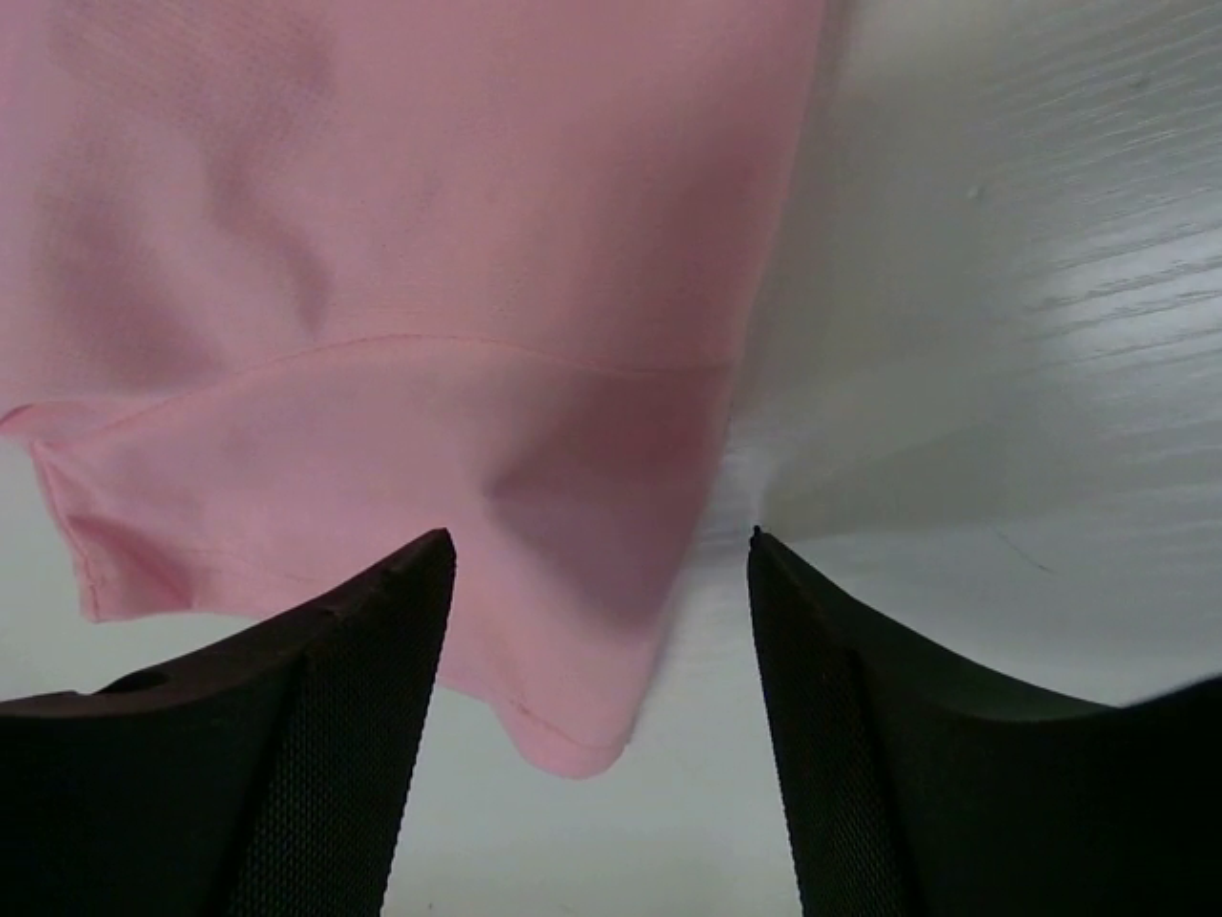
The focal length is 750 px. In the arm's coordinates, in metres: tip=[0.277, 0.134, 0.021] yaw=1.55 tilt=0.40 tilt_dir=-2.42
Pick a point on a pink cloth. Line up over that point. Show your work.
Pink cloth: at (367, 272)
Going straight down, the gripper lands at: (614, 517)
Offset right in the picture ≈ -0.047 m
Offset up in the picture ≈ 0.050 m
Picture right, in the arm's axes = (cos(yaw), sin(yaw)) = (cos(1.55), sin(1.55)) = (0.021, 1.000)
Picture up, in the arm's axes = (-sin(yaw), cos(yaw)) = (-1.000, 0.021)
Move = offset right * picture right + offset up * picture up = -0.047 * (0.021, 1.000) + 0.050 * (-1.000, 0.021) = (-0.051, -0.046) m
New position = tip + move = (0.277, 0.134) + (-0.051, -0.046) = (0.226, 0.088) m
Distance to move = sqrt((-0.051)^2 + (-0.046)^2) = 0.069 m
Lined up to begin with (within 0.02 m)? 0.069 >= 0.02, so no
